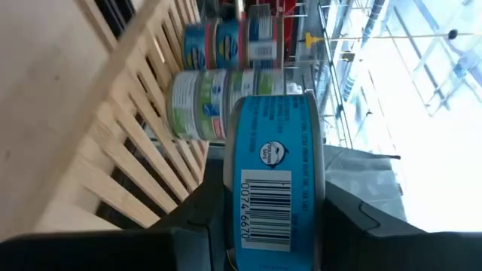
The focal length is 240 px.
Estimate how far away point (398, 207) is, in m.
1.066
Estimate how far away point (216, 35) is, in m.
0.298
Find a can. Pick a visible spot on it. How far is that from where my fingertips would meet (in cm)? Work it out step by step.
Where the fingertips would meet: pixel (266, 178), depth ≈ 10.9 cm
Can: pixel (275, 181), depth ≈ 8.3 cm
Forward = object depth - fingertip depth = 8.3 - 10.9 = -2.6 cm
Right of the fingertips ≈ 0.1 cm
Down from the fingertips ≈ -0.4 cm
Total distance = sqrt(forward^2 + right^2 + down^2) = sqrt((-2.6)^2 + 0.1^2 + (-0.4)^2) = 2.6 cm
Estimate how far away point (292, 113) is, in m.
0.092
